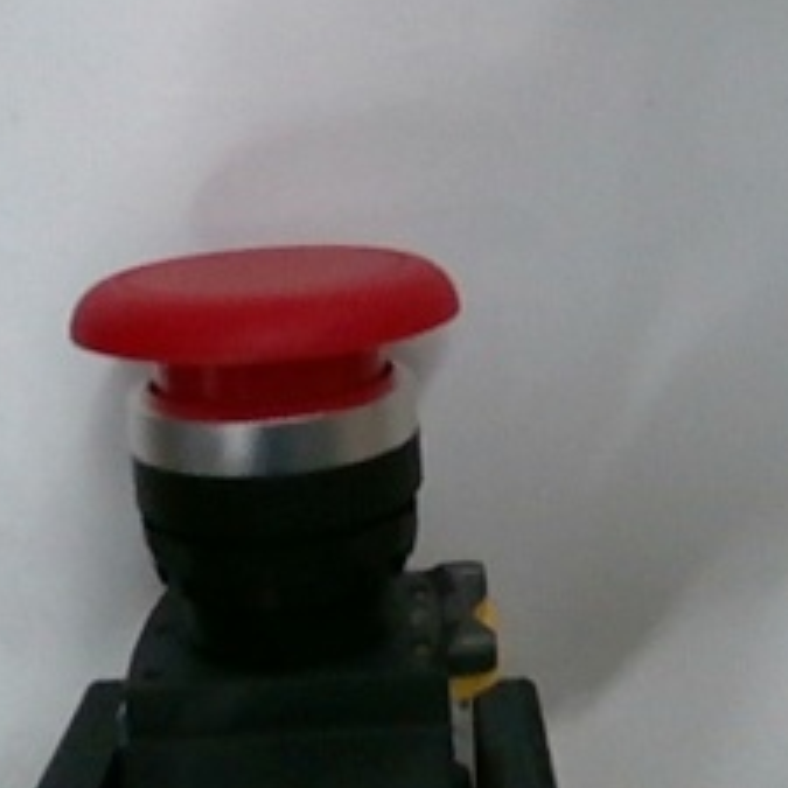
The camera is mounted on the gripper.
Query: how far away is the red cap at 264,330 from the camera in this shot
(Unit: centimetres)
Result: The red cap at 264,330 sits about 14.0 cm away.
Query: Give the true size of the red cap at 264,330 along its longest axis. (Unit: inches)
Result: Around 1.5 in, longest side.
